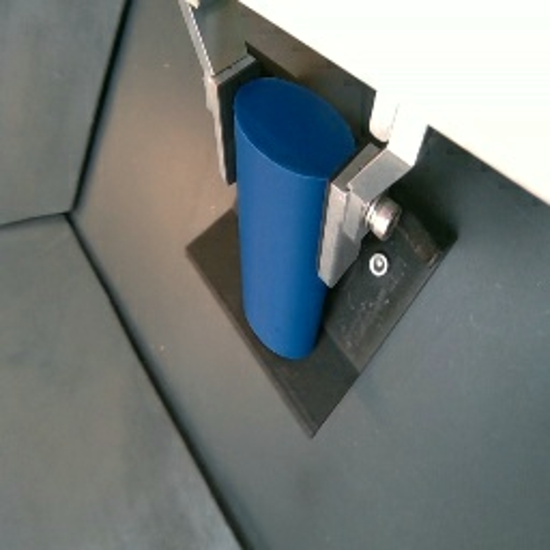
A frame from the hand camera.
1. Tell me the distance from the camera to the spot at (291, 215).
It's about 4.9in away.
2. Check whether the distance from the camera to the spot at (385, 329) exceeds 3in. Reply YES or NO.
YES
3. How far does the spot at (123, 153) lie from the point of view of this shot?
It's about 12.1in away.
4. Find the distance between the spot at (536, 265) and the camera.
I'd say 6.0in.
5. How far into the scene is the spot at (168, 254), counting from the camera?
It's 11.3in away.
